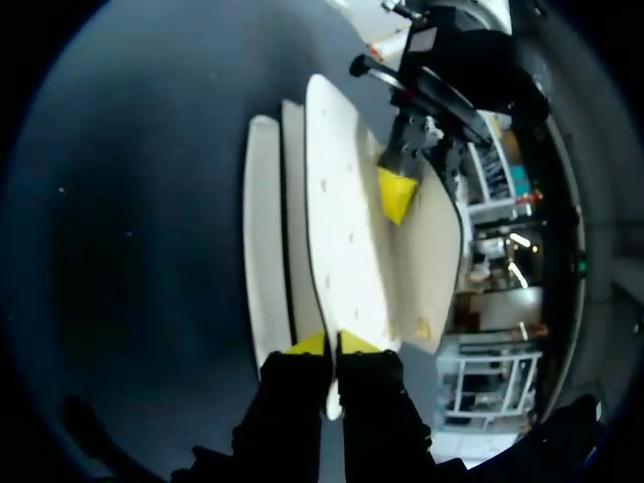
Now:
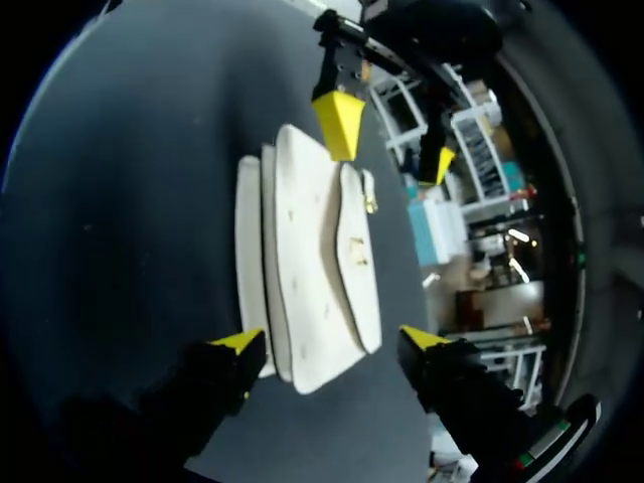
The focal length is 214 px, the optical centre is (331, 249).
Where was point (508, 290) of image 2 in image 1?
[506, 294]
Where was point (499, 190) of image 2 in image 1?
[505, 193]
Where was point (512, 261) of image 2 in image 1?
[511, 265]
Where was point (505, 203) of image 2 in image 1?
[510, 207]
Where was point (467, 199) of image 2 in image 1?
[472, 200]
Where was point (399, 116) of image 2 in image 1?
hidden
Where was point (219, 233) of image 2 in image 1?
[223, 205]
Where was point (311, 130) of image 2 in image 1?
hidden
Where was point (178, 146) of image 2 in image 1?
[182, 98]
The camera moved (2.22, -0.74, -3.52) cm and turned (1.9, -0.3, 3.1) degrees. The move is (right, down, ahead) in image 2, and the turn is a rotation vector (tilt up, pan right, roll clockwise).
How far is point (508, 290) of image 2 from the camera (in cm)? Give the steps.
Match in image 1: (506, 294)
Lens distortion: too large to triangulate
Estimated depth ≈ 273.1 cm
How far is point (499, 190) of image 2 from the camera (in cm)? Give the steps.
Match in image 1: (505, 193)
Lens distortion: too large to triangulate
Estimated depth ≈ 186.1 cm
